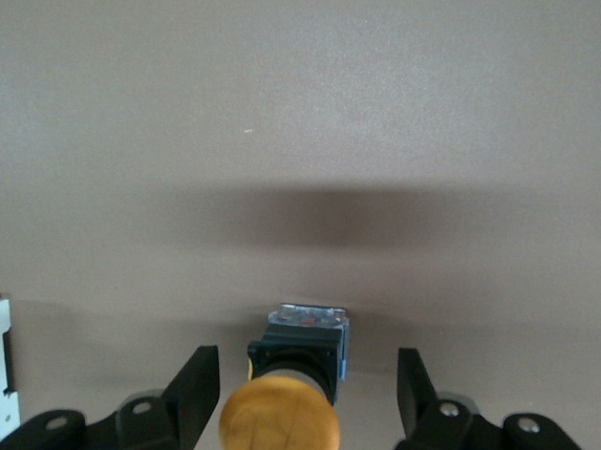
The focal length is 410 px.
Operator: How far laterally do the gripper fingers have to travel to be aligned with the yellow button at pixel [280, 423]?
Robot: About 7 millimeters left, I think.
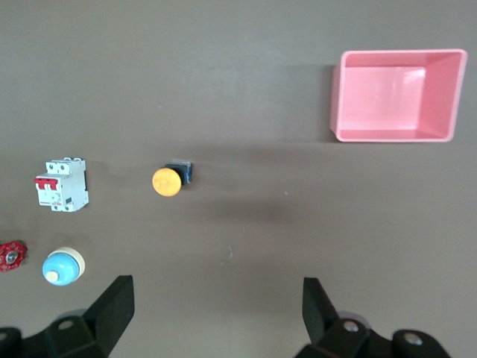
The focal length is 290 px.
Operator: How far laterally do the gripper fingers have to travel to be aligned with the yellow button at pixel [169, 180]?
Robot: About 82 millimeters left, I think.
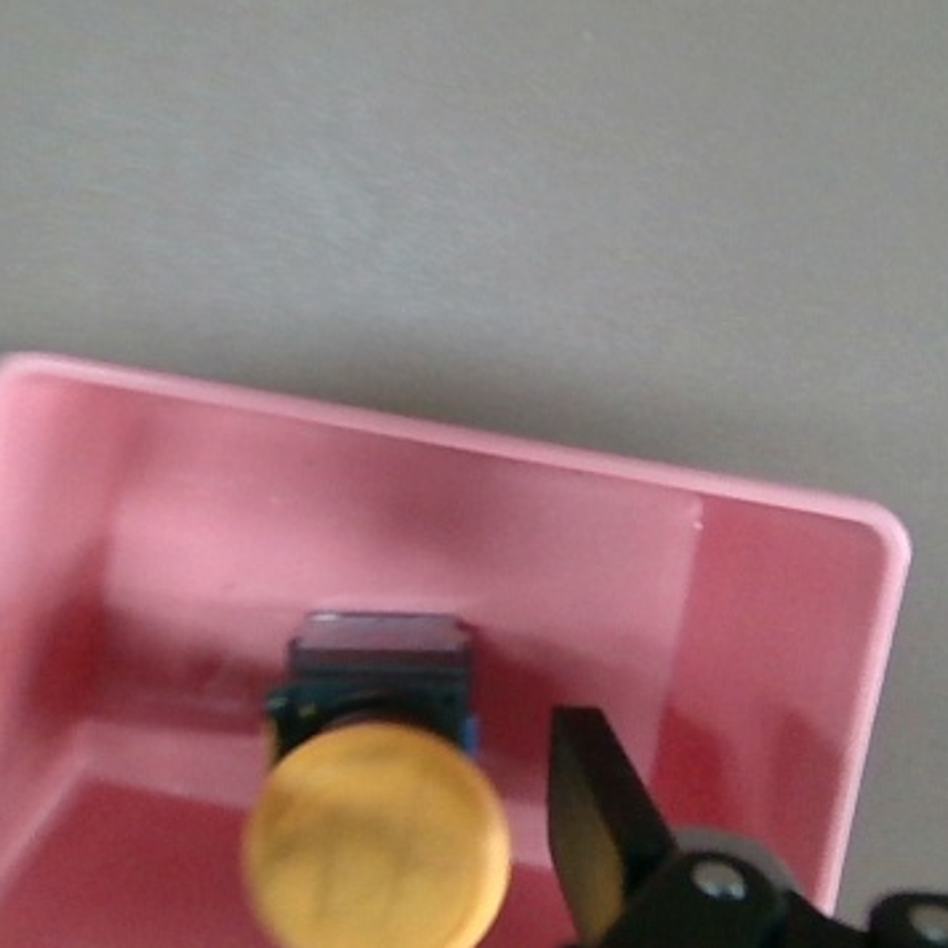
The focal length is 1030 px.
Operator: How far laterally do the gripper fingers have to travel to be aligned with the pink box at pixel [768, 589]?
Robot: About 95 millimeters right, I think.
